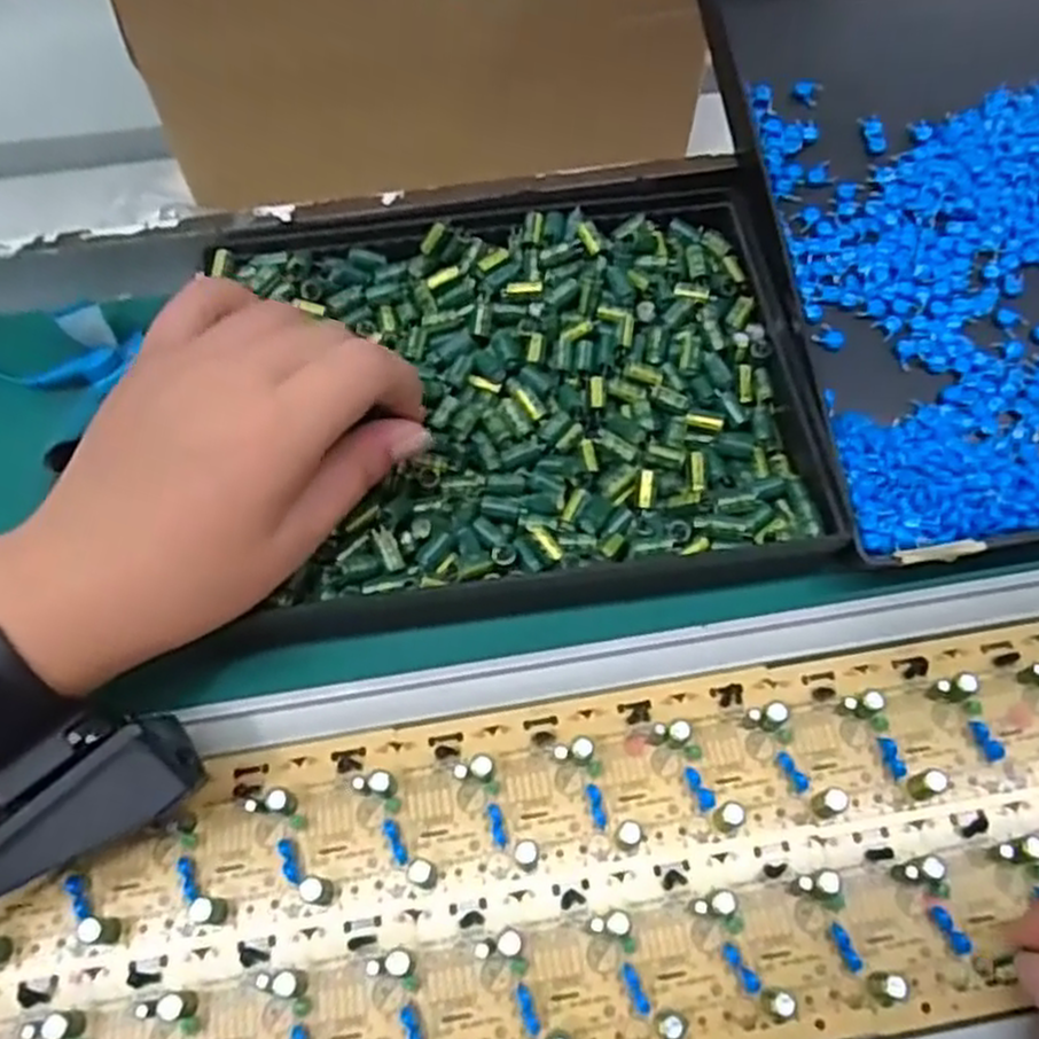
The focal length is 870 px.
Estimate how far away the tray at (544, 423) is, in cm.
33.5
